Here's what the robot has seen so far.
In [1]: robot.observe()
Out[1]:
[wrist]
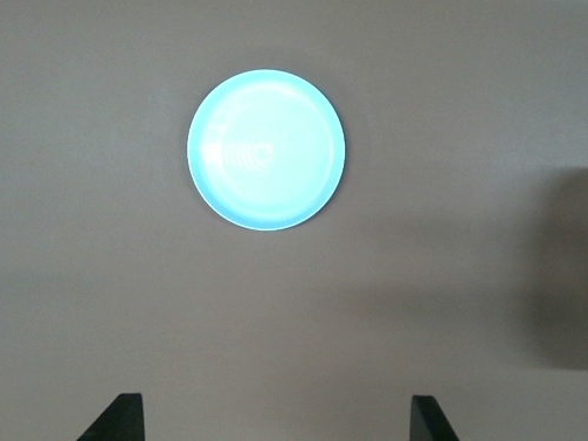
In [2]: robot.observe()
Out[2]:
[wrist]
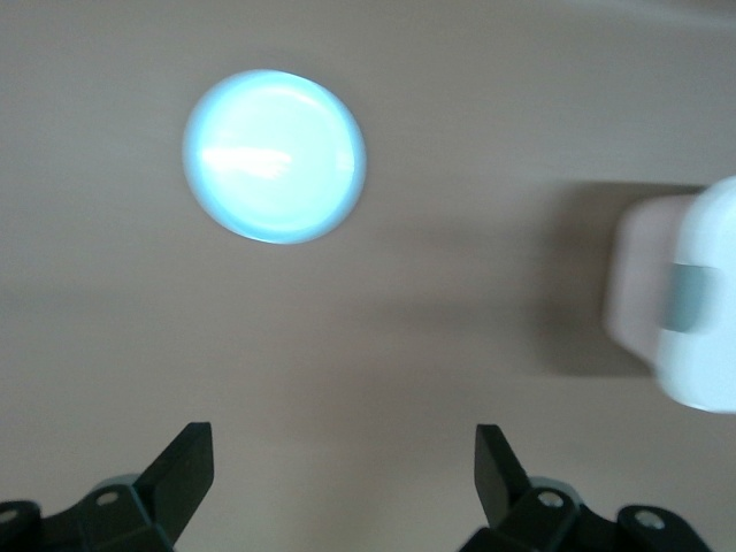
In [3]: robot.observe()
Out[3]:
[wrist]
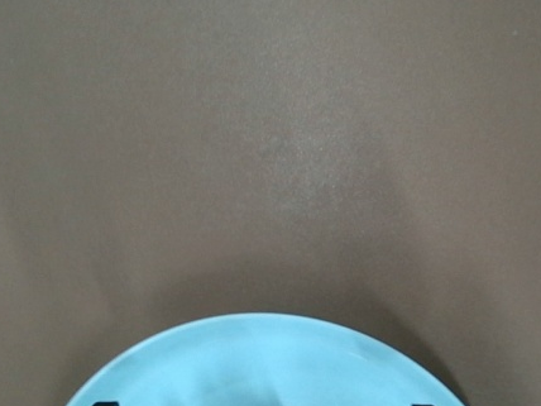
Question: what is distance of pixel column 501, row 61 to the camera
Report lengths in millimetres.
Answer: 189 millimeters

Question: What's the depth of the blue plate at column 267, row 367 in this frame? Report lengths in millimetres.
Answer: 182 millimeters

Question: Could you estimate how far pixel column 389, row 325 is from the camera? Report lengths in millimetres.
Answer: 185 millimeters

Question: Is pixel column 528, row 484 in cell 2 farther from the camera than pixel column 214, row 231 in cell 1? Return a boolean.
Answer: False

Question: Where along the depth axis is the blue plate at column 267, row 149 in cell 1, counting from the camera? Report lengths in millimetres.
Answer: 550 millimeters

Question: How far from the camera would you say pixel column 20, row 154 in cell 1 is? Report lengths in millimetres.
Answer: 570 millimeters

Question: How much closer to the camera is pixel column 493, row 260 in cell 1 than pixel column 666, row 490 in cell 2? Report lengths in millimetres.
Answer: 96 millimeters

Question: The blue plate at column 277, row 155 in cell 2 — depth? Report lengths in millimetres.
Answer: 506 millimeters

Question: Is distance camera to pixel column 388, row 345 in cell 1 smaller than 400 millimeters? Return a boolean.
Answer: False

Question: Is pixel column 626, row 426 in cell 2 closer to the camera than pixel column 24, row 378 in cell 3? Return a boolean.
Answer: False

